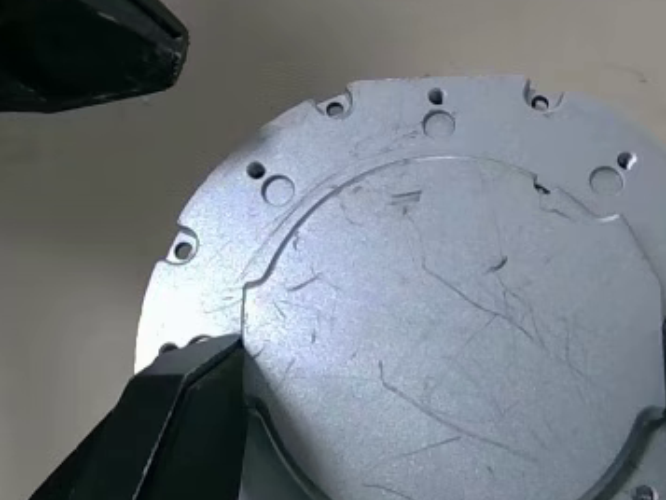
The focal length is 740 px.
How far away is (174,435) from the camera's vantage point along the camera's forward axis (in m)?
0.070

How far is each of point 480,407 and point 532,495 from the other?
1.2cm

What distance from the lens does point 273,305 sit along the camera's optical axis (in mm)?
97

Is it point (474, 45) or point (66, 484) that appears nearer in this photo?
point (66, 484)

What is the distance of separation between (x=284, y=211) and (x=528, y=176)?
3.4 cm

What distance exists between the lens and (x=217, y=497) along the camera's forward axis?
83 millimetres

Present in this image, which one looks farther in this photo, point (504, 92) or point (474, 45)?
point (474, 45)

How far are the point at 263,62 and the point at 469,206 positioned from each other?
64mm

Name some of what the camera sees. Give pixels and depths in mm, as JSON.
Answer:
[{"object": "motor housing", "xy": [441, 297], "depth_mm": 95}]

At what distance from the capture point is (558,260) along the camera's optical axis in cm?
9.5

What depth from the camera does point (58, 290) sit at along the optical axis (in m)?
0.138

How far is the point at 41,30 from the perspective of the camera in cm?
9.1

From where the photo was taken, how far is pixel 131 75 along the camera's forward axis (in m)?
0.097

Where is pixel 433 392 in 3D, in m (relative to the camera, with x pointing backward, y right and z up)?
(-0.092, 0.013, -0.018)

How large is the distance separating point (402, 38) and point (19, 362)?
3.75 inches

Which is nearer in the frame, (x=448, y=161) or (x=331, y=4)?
(x=448, y=161)

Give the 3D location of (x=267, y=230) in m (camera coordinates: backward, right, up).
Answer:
(-0.103, -0.009, 0.003)

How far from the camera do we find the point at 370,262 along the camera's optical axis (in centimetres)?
9.7
